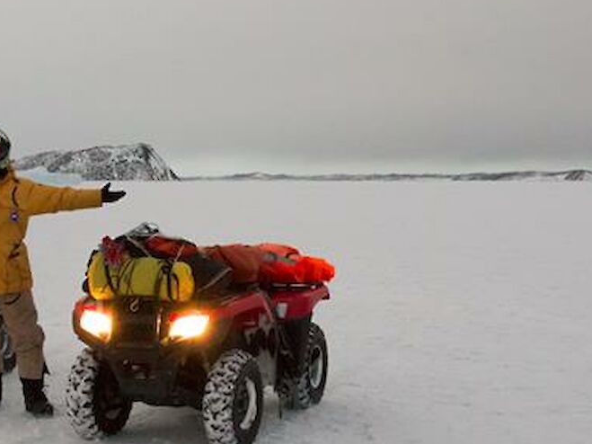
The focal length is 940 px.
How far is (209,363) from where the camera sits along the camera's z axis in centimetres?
598

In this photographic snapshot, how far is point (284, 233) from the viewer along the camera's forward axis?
27.7 m

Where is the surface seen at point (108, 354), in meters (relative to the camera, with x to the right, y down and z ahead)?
(-1.18, 0.83, 5.84)

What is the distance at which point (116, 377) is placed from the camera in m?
5.96

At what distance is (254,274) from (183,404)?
999mm

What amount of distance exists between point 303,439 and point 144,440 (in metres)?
1.05

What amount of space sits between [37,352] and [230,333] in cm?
155

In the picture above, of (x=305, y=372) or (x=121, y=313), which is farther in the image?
(x=305, y=372)

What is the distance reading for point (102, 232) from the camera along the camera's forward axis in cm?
2625

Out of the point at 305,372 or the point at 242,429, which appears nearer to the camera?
the point at 242,429

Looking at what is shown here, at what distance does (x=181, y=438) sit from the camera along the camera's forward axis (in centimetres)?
618

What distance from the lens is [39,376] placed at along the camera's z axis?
21.8ft

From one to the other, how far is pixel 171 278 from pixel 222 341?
23.2 inches

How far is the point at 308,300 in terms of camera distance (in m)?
6.80

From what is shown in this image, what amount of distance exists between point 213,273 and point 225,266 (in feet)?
0.67

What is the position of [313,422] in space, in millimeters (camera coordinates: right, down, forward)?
(119, 1435, 6690)

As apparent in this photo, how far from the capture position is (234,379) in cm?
572

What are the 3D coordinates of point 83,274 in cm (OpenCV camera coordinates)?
(-368, 91, 1604)

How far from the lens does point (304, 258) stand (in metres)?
7.11

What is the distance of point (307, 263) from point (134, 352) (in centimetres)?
170
